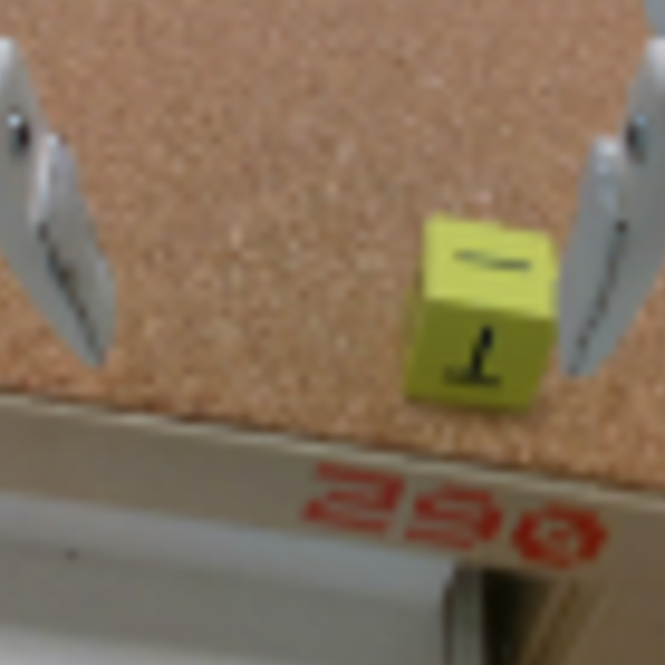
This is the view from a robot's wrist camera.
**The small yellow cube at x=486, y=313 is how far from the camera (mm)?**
Around 244 mm.

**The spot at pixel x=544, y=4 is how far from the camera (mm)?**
Around 458 mm.

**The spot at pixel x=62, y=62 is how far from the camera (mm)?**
Around 364 mm.

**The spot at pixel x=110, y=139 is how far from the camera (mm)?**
Around 333 mm.

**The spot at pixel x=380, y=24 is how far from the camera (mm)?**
Around 421 mm.

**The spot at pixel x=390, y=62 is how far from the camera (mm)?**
Around 398 mm.

